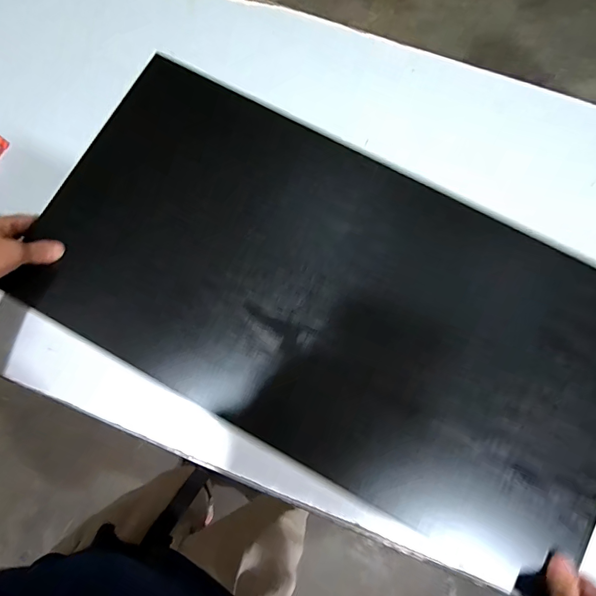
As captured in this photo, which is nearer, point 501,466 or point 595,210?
point 501,466

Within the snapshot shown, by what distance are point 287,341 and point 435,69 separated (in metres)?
0.540

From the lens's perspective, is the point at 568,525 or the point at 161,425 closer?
the point at 568,525

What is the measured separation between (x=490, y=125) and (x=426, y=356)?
0.438m

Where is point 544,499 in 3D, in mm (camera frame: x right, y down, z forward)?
(273, 228, 468)

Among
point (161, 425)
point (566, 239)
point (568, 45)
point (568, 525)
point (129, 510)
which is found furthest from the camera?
point (568, 45)

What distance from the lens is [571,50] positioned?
224.5cm

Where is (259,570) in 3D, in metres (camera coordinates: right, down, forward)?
(-0.062, 0.422, 0.598)

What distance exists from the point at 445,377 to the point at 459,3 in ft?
7.497

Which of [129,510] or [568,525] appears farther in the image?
[129,510]

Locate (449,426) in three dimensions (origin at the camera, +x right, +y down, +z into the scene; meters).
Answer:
(0.186, 0.162, 0.518)

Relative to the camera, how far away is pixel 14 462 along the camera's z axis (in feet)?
4.543

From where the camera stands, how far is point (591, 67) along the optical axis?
2.269 m

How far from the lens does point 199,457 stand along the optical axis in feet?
1.741

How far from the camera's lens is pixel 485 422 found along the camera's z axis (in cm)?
49.9

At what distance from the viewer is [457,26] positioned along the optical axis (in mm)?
2031

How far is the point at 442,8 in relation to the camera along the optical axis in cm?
212.8

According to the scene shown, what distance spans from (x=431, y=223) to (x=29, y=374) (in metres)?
0.592

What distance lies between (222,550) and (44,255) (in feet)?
1.539

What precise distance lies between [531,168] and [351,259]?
15.92 inches

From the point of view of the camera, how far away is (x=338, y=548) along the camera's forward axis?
1.438 m

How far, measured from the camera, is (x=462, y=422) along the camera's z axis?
1.680 feet

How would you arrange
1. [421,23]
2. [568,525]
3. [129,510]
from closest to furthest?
[568,525] → [129,510] → [421,23]
